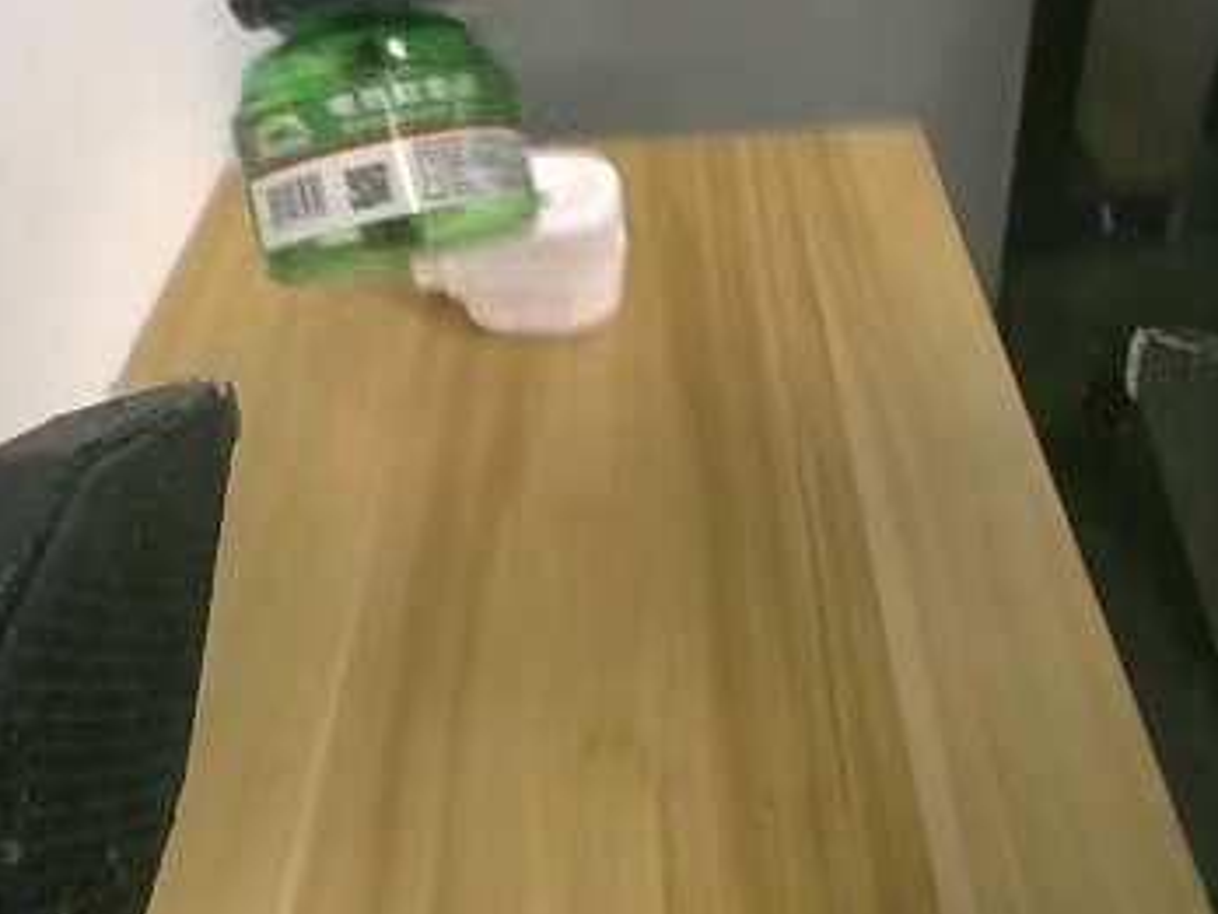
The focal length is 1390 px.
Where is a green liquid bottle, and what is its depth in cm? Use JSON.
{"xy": [379, 124], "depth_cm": 19.0}
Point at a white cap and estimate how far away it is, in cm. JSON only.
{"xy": [551, 281], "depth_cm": 47.7}
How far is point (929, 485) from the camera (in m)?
0.402
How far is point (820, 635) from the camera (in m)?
0.356
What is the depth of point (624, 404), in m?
0.448
